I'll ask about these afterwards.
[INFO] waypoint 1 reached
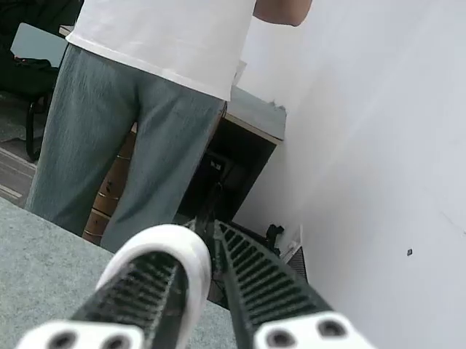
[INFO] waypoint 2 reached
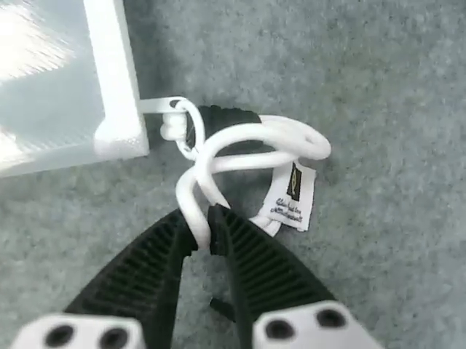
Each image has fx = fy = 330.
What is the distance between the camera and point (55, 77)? around 0.130 meters
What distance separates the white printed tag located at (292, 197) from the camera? around 0.140 meters
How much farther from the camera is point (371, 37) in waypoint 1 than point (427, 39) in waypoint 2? 1.221 meters
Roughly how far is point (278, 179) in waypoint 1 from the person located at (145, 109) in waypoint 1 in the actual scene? around 1.044 meters
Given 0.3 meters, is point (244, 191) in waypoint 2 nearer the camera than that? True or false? true
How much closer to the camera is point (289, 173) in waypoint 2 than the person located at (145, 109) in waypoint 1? 0.634 meters
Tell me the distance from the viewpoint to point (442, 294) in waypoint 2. around 0.151 meters
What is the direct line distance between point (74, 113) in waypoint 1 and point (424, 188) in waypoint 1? around 0.902 meters
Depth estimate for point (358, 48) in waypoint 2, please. around 0.150 meters
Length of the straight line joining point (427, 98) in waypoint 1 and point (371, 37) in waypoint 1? around 0.493 meters
